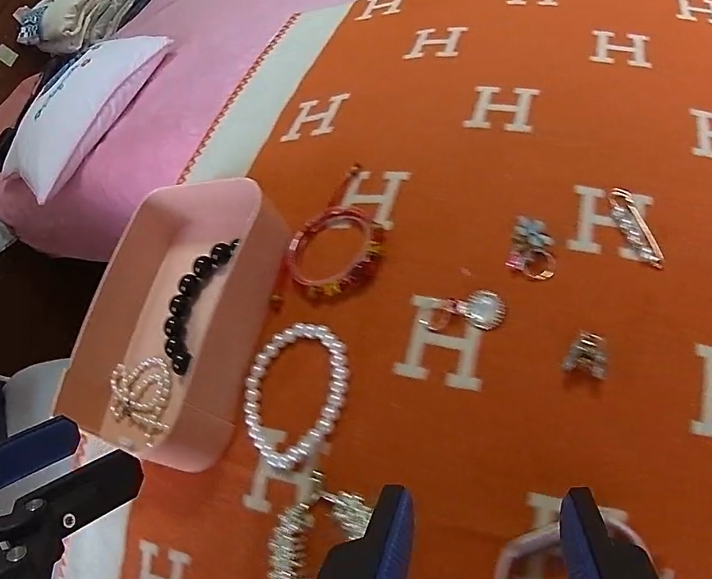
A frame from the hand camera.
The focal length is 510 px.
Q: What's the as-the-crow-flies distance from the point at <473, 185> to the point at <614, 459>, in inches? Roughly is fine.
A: Around 7 inches, point to point.
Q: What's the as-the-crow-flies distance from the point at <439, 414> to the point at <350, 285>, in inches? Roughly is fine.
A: Around 4 inches, point to point.
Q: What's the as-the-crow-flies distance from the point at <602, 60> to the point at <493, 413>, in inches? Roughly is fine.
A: Around 11 inches, point to point.
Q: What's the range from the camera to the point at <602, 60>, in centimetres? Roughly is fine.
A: Roughly 31 centimetres.
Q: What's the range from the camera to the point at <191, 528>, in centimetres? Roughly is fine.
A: 26 centimetres from the camera.
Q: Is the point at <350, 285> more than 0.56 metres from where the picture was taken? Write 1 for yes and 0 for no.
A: 0
